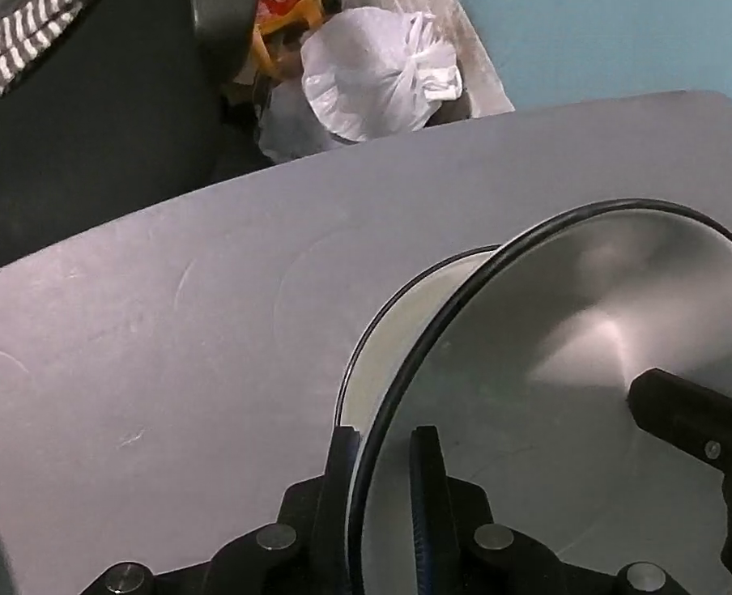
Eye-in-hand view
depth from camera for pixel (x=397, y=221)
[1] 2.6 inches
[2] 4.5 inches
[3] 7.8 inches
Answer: 3
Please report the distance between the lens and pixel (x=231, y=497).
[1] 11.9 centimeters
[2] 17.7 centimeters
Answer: 2
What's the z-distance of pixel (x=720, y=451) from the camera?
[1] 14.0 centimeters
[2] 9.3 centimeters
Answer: 2
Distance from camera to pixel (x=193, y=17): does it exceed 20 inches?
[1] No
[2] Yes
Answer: 1
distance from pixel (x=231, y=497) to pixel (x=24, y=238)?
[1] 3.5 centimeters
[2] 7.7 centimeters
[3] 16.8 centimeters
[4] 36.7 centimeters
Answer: 4
